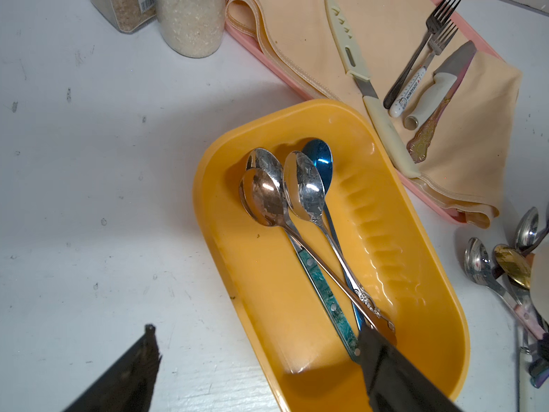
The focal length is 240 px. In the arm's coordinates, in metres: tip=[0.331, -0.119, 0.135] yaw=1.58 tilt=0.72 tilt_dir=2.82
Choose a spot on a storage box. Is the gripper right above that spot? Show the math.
Storage box: pixel (251, 292)
Spot straight below the gripper: (232, 308)
Offset right in the image ≈ 0.027 m
Offset up in the image ≈ 0.000 m
Image right, in the arm's axes = (cos(yaw), sin(yaw)) = (cos(1.58), sin(1.58)) = (-0.009, 1.000)
Image up, in the arm's axes = (-sin(yaw), cos(yaw)) = (-1.000, -0.009)
Move = offset right × image right + offset up × image up = 0.027 × (-0.009, 1.000) + 0.000 × (-1.000, -0.009) = (0.000, 0.027) m
Goal = tip + move = (0.331, -0.119) + (0.000, 0.027) = (0.331, -0.092) m
Length of the move = √(0.000² + 0.027²) = 0.027 m
Lined up (within 0.02 m)? 0.027 ≥ 0.02, so no
